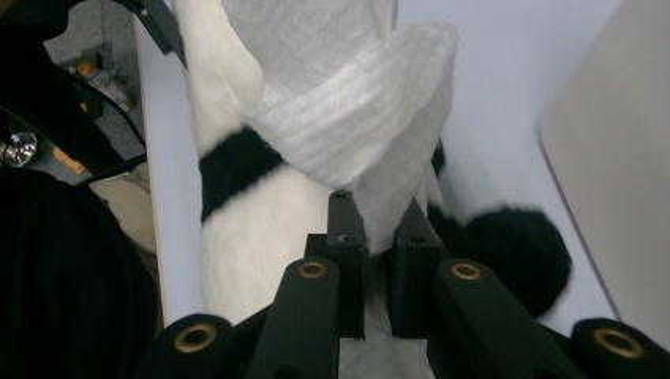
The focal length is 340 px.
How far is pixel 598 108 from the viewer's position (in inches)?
7.58

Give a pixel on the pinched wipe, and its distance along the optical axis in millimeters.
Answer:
(356, 135), 86 millimeters

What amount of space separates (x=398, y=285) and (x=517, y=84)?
27.1 cm

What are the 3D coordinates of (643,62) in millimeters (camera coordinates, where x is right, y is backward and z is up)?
(143, -157, 59)

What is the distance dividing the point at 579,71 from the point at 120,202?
43.3 cm

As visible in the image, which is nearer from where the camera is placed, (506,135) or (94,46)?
(506,135)

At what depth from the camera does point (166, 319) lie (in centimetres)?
25.1

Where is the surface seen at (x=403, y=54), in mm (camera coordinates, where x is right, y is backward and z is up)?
(17, -82, 33)

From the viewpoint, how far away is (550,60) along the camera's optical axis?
11.37 inches

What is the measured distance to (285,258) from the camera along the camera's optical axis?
0.356 ft

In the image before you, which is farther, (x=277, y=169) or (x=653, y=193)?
(x=653, y=193)

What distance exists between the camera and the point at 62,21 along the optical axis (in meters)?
0.35

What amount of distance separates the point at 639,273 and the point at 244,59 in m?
0.23

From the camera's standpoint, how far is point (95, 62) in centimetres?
125.2

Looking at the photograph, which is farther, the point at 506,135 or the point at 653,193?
the point at 506,135

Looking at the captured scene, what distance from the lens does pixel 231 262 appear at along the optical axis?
5.32 inches

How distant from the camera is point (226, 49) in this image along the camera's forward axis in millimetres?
141

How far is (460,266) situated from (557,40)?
0.32 meters
